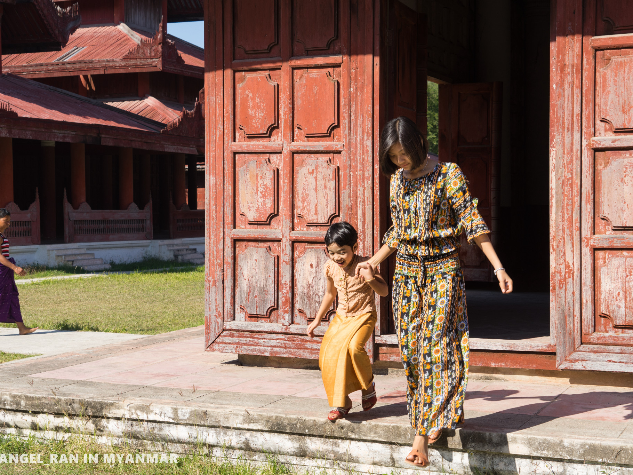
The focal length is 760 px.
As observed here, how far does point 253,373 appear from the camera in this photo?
576cm

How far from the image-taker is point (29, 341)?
8.61 meters

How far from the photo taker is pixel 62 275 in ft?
55.9

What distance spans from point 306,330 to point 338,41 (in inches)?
85.7

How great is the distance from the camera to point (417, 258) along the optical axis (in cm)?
390

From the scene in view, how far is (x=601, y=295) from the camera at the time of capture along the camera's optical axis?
4.94 metres

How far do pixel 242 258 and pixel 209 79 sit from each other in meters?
1.47

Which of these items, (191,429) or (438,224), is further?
(191,429)

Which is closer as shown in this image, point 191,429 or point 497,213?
point 191,429

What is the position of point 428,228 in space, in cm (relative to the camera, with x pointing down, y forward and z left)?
(-4, 383, -57)

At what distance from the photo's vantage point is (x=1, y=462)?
4.70m

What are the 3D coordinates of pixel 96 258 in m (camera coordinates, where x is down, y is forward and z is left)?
(0.54, 19.82, 5.75)

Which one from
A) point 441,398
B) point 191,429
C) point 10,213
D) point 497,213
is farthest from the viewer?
point 10,213

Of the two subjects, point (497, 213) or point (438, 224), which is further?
point (497, 213)

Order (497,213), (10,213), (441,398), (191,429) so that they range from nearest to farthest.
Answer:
(441,398) → (191,429) → (497,213) → (10,213)

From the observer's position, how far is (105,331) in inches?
368

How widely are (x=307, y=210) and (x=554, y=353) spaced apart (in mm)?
2064

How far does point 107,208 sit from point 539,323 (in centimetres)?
1751

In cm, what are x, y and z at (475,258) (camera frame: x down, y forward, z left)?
(28, 988, -208)

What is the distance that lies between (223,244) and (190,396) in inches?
60.9

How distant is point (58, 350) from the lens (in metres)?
7.76

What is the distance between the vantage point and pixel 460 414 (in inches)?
151

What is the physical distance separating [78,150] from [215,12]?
1522cm
